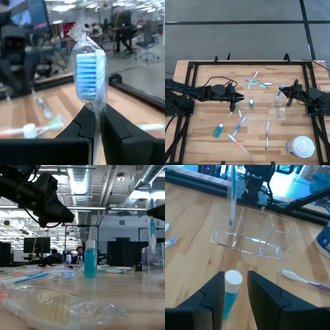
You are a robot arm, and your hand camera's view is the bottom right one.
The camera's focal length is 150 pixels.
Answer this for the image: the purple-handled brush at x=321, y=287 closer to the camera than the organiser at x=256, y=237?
Yep.
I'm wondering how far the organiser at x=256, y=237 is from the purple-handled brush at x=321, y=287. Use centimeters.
19.0 cm.
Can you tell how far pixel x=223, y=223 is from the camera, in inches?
16.6 in.
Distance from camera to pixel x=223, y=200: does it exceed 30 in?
Nope.
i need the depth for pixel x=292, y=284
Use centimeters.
33.0 cm.
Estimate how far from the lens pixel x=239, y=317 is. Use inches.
9.4 in.
